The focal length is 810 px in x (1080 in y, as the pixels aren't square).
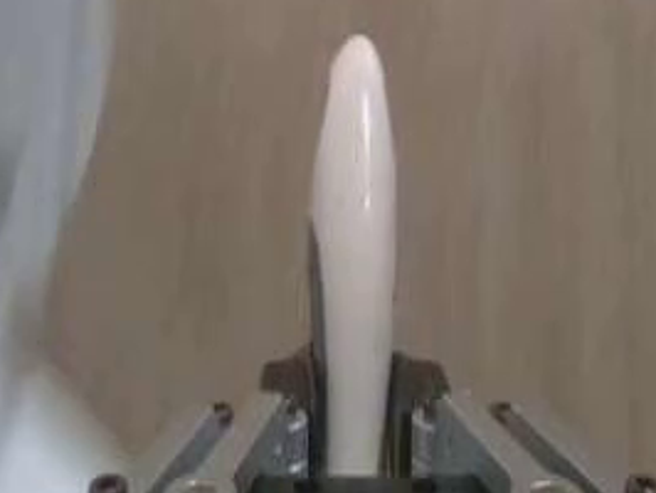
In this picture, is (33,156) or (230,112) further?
(230,112)

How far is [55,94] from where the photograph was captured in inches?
11.04

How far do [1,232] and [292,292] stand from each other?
31.4cm

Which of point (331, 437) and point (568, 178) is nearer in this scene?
point (331, 437)

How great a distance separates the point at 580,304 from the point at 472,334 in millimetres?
71

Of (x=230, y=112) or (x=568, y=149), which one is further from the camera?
(x=230, y=112)

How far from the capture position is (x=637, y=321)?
0.49 meters

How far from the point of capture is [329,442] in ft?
0.61

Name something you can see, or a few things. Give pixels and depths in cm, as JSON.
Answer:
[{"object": "handle", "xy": [358, 225], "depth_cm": 19.2}]

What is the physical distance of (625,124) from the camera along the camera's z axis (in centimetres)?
48.1

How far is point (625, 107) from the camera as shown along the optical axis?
0.48 m

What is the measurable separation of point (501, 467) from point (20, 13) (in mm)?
194

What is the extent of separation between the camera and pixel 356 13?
0.54 m

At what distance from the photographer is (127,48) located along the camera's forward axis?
0.61 m

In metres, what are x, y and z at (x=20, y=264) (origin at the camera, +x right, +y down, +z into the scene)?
(-0.114, 0.005, 0.294)

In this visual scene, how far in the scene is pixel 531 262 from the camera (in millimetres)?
511

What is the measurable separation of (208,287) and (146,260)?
0.06 metres

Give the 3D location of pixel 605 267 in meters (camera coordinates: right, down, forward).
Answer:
(0.168, 0.009, 0.494)
